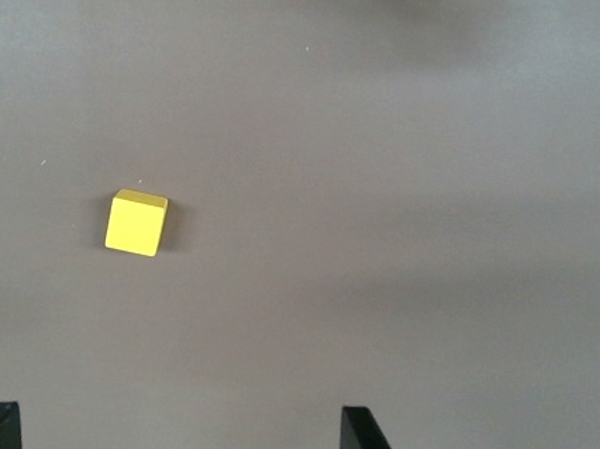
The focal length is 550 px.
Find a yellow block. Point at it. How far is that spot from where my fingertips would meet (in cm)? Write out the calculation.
Where the fingertips would meet: at (185, 420), depth: about 16.4 cm
Yellow block: at (138, 213), depth: about 51.4 cm
Forward = object depth - fingertip depth = 51.4 - 16.4 = 35.0 cm
Right of the fingertips: about -6.7 cm
Down from the fingertips: about -6.8 cm
Total distance = sqrt(forward^2 + right^2 + down^2) = sqrt(35.0^2 + (-6.7)^2 + (-6.8)^2) = 36.3 cm
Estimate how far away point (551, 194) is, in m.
0.564
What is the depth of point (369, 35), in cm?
52.5
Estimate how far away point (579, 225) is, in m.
0.572
